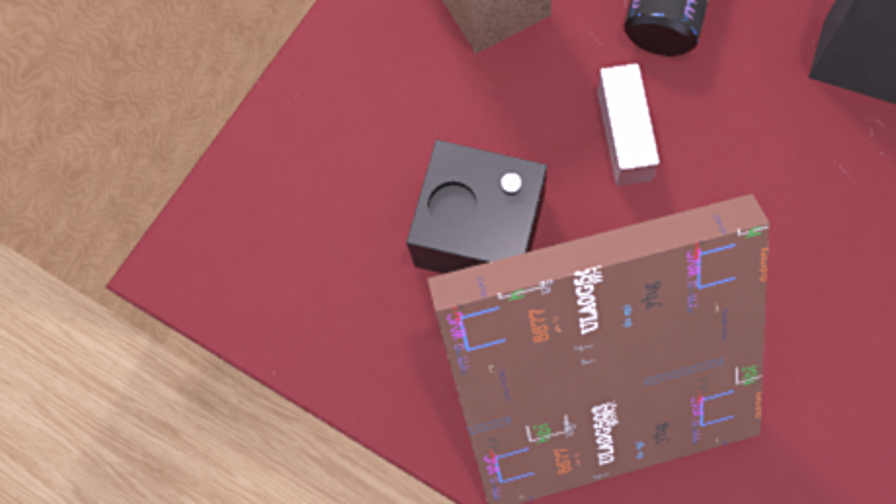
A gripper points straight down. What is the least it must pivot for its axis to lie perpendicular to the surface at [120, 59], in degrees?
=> 90 degrees.
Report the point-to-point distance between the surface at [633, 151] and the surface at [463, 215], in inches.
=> 5 in.
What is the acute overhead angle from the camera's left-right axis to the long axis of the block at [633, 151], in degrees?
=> 82 degrees.
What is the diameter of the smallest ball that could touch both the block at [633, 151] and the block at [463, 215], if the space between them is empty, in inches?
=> 2 in.
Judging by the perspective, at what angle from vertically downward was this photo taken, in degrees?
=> 16 degrees.
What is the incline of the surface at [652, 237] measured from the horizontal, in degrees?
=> 29 degrees.
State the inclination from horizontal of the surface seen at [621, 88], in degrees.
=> 0 degrees.
